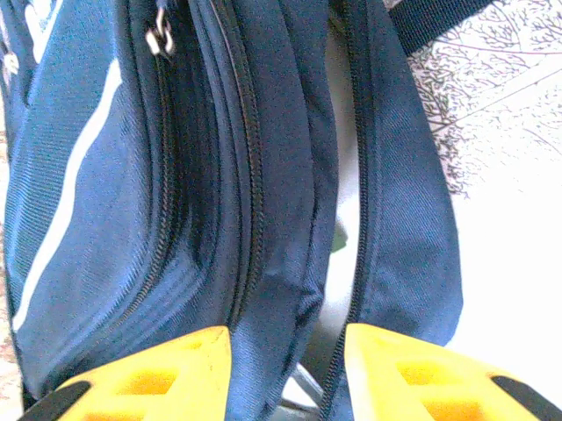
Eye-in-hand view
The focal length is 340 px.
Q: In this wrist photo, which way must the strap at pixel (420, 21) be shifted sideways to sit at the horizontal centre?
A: left
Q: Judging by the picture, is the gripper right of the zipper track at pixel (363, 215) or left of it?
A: left
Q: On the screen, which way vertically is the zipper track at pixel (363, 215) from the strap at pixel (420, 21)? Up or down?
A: down
